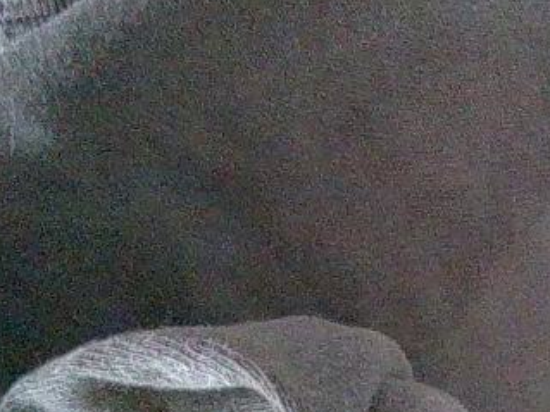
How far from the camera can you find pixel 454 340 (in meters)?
0.205

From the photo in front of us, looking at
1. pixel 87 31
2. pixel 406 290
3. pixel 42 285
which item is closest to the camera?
pixel 87 31

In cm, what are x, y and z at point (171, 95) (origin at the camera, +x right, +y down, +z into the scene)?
(-2.3, -2.5, 15.9)

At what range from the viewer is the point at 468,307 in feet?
0.662

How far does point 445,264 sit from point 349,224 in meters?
0.034

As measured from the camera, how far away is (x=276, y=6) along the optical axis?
159 mm

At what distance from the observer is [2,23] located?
15.3cm

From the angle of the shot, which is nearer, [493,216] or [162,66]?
[162,66]

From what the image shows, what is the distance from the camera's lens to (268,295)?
0.608ft

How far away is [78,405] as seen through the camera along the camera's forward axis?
0.103m

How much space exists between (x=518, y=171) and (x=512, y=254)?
26mm

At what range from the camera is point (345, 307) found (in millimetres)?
194

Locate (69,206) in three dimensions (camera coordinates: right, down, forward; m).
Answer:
(-0.048, 0.000, 0.165)

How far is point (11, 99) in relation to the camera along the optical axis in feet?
0.486

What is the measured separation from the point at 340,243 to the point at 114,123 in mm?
68

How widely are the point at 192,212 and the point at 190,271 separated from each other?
0.016 meters

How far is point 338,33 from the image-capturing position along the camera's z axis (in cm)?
16.7

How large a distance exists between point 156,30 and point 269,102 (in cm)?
3.2

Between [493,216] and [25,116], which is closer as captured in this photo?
[25,116]

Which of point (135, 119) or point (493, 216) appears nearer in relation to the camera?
point (135, 119)

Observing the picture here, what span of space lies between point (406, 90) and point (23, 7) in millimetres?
92

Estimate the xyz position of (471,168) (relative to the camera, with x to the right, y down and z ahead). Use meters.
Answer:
(0.055, -0.011, 0.186)

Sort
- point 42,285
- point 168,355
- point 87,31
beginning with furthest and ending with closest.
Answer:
point 42,285
point 87,31
point 168,355
